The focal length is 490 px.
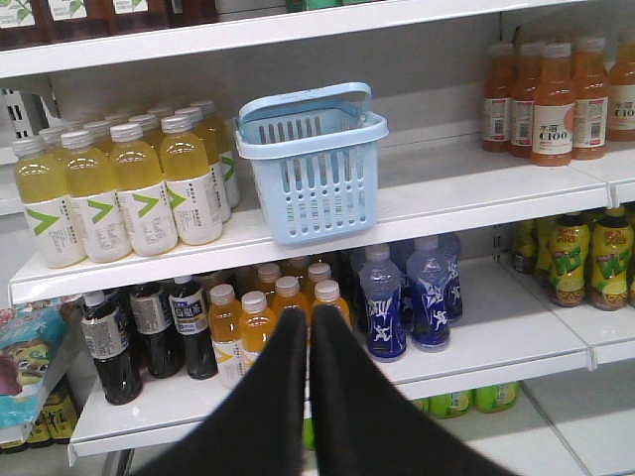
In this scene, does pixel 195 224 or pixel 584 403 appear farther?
pixel 584 403

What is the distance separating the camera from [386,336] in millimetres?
859

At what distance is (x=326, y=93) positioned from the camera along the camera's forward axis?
604 mm

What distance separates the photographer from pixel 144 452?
1075 mm

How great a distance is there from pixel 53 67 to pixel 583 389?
1.17 metres

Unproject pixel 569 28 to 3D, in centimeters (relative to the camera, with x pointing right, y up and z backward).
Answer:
(53.0, 38.7, -99.5)

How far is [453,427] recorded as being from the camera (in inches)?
40.90

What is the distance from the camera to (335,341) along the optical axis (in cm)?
9.7

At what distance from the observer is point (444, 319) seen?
0.87 meters

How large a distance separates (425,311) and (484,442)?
35.3 centimetres

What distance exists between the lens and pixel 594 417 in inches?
39.68

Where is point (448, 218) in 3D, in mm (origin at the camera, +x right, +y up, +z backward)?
(209, 0, -721)

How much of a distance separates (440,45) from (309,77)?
0.878 ft

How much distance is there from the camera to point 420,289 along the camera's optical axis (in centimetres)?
84.9

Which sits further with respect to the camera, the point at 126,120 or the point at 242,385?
the point at 126,120

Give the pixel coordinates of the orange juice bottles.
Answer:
(283, 302)

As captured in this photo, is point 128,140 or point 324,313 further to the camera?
point 128,140

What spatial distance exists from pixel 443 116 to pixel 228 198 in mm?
494
